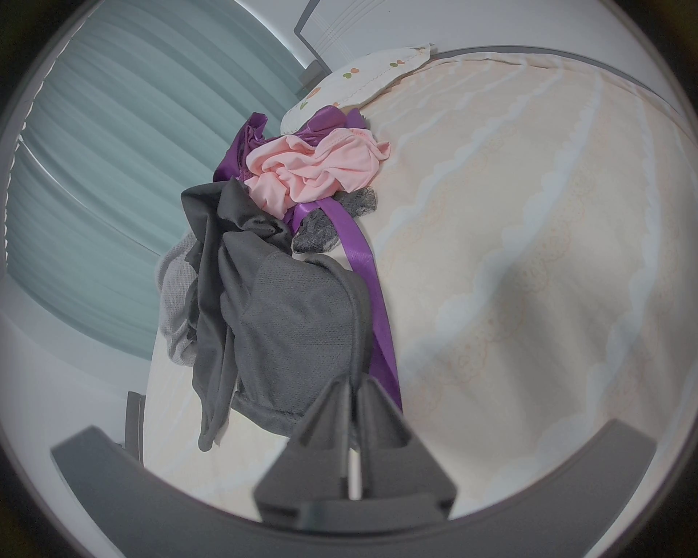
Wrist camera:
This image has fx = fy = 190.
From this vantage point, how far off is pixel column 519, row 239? 8.0 centimetres
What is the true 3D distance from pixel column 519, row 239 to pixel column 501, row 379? 7.3 centimetres
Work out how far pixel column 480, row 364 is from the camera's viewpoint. 7.0 centimetres
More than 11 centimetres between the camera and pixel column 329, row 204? yes
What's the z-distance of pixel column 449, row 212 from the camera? 11.3 centimetres
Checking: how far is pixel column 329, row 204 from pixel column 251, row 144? 15.7 centimetres
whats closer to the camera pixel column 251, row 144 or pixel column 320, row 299 pixel column 320, row 299
